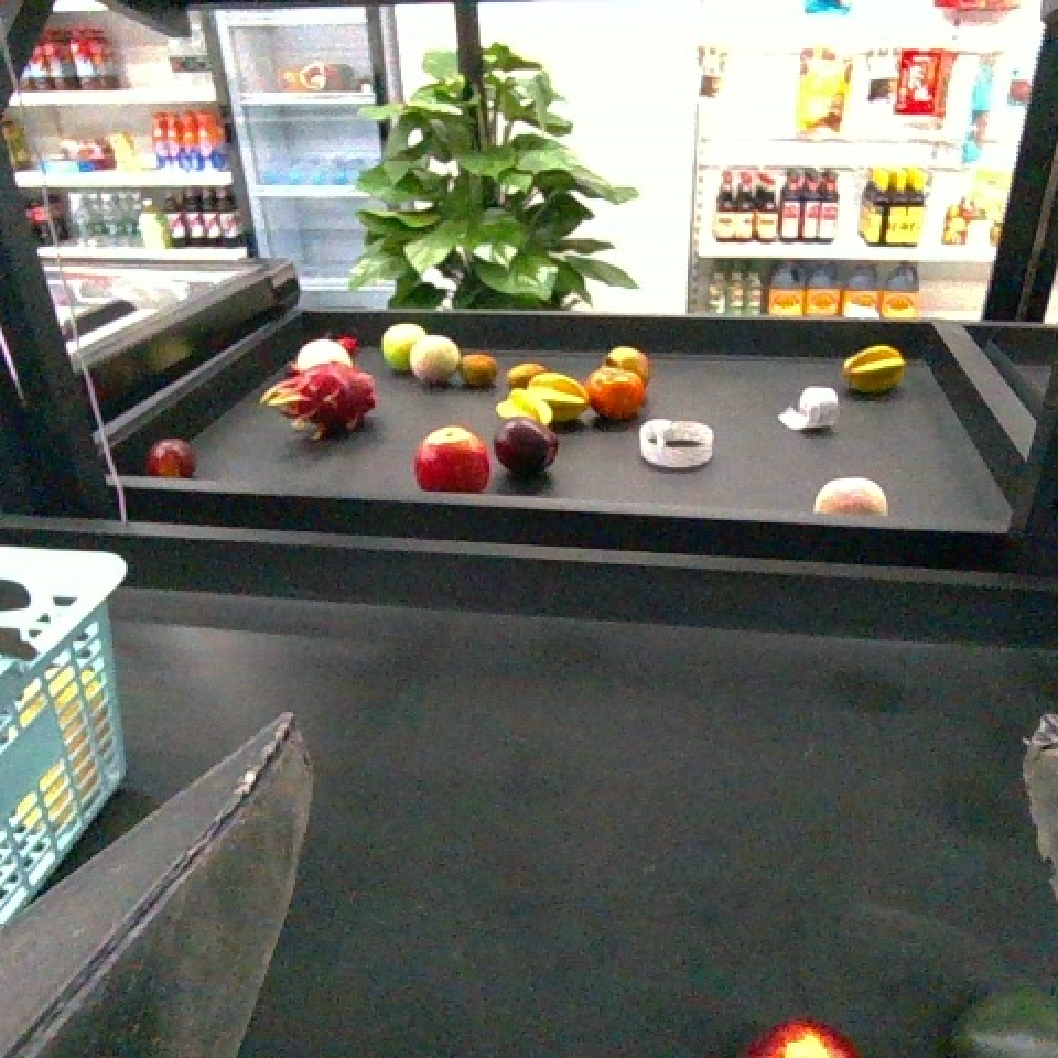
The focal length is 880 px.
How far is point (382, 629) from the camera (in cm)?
85.8
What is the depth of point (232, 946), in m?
0.08
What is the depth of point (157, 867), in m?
0.07
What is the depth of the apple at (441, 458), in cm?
107.3
